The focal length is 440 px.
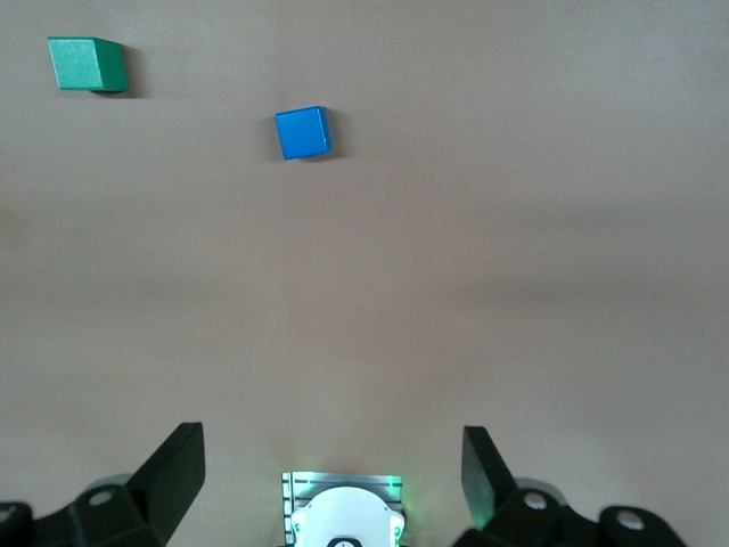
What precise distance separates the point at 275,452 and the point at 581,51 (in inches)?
26.81

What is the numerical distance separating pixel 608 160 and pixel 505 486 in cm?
51.5

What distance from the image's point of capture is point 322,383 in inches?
25.24

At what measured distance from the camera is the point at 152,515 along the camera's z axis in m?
0.11

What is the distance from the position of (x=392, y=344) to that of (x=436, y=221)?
18.3 cm

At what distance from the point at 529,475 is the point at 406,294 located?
1.218 ft

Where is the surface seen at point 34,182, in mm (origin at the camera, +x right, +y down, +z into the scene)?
(-418, -116, 549)

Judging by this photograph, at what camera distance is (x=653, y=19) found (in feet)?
1.54

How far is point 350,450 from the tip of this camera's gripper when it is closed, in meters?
0.56

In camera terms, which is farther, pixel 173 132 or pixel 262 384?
pixel 262 384

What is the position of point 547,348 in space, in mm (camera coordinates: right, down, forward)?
(251, 101, 612)

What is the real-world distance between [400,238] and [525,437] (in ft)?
1.21

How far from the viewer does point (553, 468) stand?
68.7cm

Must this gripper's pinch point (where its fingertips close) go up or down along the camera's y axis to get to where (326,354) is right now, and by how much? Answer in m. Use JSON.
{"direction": "down", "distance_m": 0.053}

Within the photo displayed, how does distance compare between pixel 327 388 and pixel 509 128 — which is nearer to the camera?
pixel 509 128

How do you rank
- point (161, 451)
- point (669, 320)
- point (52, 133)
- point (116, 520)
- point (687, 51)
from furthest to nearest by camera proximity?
point (669, 320) > point (52, 133) > point (687, 51) > point (161, 451) > point (116, 520)

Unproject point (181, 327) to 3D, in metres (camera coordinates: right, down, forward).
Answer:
(-0.260, 0.073, 0.615)

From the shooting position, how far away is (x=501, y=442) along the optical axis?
0.67m

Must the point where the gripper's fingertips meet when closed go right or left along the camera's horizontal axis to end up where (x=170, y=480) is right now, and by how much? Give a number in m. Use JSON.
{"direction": "left", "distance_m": 0.044}

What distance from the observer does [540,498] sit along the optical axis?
10.4cm

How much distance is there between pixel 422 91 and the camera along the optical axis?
0.50m

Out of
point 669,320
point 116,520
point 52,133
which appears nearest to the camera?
point 116,520

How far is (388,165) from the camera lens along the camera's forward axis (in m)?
0.53

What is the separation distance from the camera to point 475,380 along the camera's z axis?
0.63 m

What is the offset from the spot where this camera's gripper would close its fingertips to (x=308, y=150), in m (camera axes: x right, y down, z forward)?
(-0.054, -0.196, 0.319)

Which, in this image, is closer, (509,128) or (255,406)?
(509,128)

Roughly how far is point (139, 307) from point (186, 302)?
6.8cm
